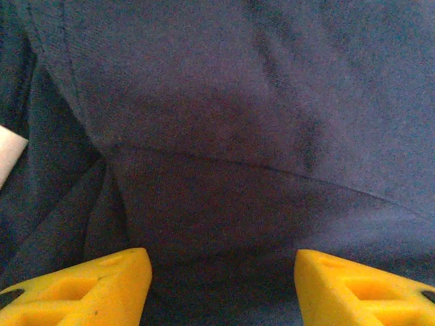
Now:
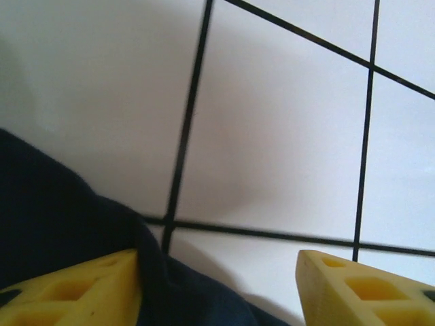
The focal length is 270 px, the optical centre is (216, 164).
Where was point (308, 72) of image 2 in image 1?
out of view
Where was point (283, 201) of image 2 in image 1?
out of view
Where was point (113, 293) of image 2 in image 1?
on the gripper
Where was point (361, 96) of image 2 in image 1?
out of view
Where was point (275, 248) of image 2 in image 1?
out of view
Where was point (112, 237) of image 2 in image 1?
moved
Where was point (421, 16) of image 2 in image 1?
out of view
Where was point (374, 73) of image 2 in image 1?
out of view
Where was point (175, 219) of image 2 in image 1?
out of view
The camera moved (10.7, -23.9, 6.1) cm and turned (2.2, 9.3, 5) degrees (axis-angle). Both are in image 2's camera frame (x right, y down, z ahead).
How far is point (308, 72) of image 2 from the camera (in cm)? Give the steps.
In image 1: out of view, so can't triangulate
Estimated depth ≈ 13.2 cm
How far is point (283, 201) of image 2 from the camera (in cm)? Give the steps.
In image 1: out of view, so can't triangulate
Estimated depth ≈ 12.2 cm
